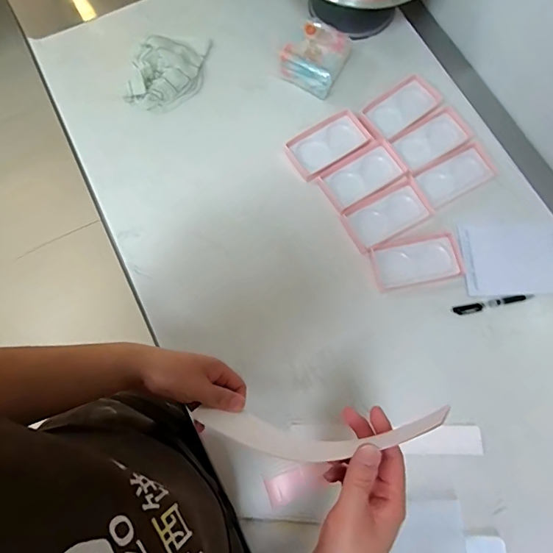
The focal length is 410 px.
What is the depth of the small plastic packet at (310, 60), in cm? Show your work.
Edges: (331, 26), (298, 86)
Physical span parallel to the image plane ≈ 13.2 cm
Span in the image = √((331 - 298)² + (86 - 26)²) = 68 px
Distance = focal length · physical span / span in the image = 410 · 13.2 / 68 = 79.6 cm
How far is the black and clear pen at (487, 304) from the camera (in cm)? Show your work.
Edges: (452, 312), (533, 296)
Physical span parallel to the image plane ≈ 13.8 cm
Span in the image = √((533 - 452)² + (312 - 296)²) = 83 px
Distance = focal length · physical span / span in the image = 410 · 13.8 / 83 = 68.2 cm
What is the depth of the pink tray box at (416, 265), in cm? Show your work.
Edges: (372, 268), (459, 251)
Physical span parallel to the image plane ≈ 15.0 cm
Span in the image = √((459 - 372)² + (268 - 251)²) = 89 px
Distance = focal length · physical span / span in the image = 410 · 15.0 / 89 = 69.1 cm
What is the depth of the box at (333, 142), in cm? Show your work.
Edges: (293, 165), (360, 121)
Physical span parallel to the image plane ≈ 14.6 cm
Span in the image = √((360 - 293)² + (165 - 121)²) = 80 px
Distance = focal length · physical span / span in the image = 410 · 14.6 / 80 = 74.8 cm
